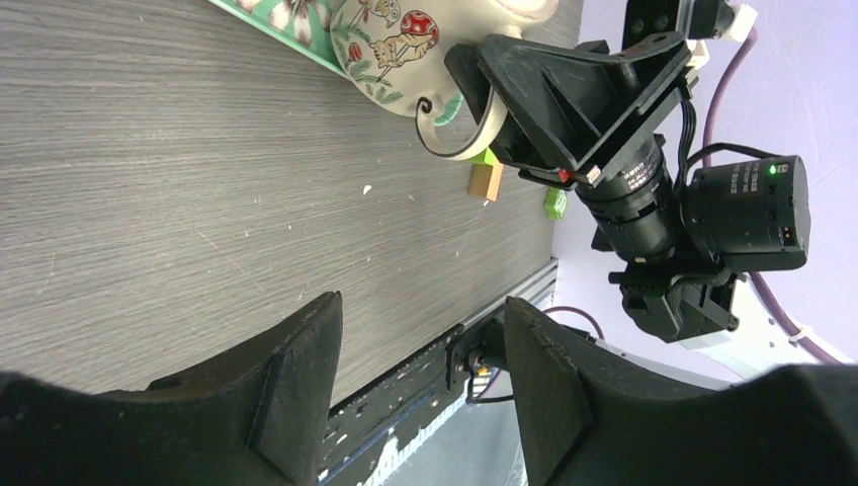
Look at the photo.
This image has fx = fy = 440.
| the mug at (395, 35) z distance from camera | 24 cm |
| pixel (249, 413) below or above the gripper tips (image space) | below |
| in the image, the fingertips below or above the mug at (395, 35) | below |
